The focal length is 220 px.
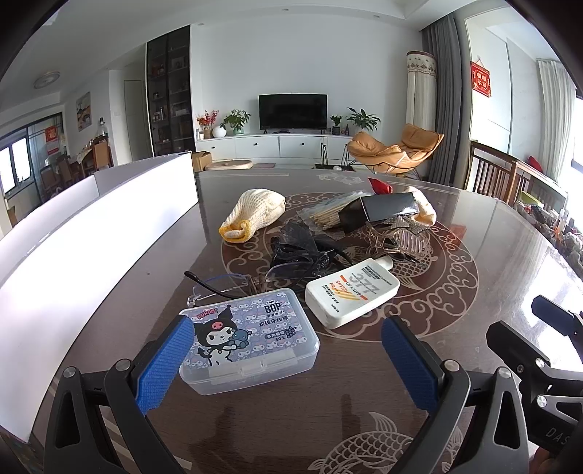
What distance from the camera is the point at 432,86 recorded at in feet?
5.580

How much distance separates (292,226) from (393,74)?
3.259m

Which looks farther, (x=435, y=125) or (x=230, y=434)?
(x=435, y=125)

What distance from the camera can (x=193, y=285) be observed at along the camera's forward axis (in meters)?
0.220

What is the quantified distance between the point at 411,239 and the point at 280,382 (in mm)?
217

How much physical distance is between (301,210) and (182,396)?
30.3cm

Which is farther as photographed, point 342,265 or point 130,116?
point 130,116

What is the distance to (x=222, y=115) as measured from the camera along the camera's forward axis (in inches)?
103.80

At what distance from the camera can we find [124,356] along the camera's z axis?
14.3 centimetres

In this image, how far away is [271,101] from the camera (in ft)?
8.016

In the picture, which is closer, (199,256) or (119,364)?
(119,364)

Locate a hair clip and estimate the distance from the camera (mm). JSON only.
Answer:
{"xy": [399, 236], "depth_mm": 235}

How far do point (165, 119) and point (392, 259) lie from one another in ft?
12.071

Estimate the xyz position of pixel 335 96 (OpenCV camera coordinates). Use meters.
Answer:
(0.647, -2.043, 2.341)

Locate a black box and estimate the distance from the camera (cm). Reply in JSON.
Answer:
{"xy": [382, 212], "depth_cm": 25.1}

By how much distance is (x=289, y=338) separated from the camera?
0.132 meters

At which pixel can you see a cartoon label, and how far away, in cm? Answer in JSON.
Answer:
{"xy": [248, 338], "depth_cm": 13.2}

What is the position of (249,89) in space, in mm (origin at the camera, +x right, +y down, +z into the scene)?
(-480, -2204, 2404)

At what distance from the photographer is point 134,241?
24.6cm

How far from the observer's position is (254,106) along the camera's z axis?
8.332 ft

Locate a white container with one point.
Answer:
(91, 233)

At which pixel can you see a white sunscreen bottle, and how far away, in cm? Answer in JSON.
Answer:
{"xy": [351, 291], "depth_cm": 18.7}
